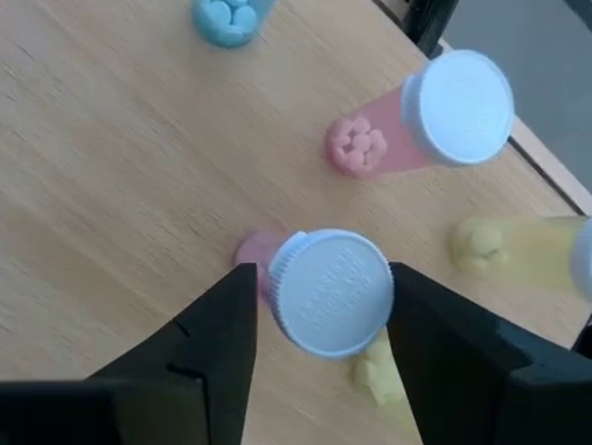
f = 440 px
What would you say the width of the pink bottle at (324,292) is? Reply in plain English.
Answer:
The width of the pink bottle at (324,292) is 2.5 cm.
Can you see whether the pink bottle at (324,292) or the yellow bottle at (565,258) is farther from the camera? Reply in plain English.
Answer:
In terms of distance to the camera, between the pink bottle at (324,292) and the yellow bottle at (565,258) the larger belongs to the yellow bottle.
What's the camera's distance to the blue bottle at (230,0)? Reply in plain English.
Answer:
The blue bottle at (230,0) has a depth from the camera of 13.9 cm.
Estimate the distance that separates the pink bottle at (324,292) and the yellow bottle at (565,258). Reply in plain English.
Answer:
As the crow flies, the pink bottle at (324,292) to the yellow bottle at (565,258) is 7.5 cm.
